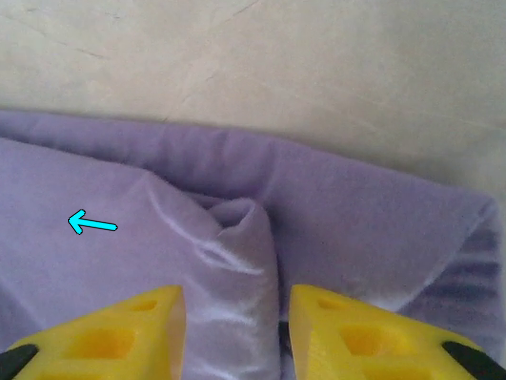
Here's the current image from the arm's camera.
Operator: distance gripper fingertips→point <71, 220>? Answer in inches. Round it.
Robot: about 3 in
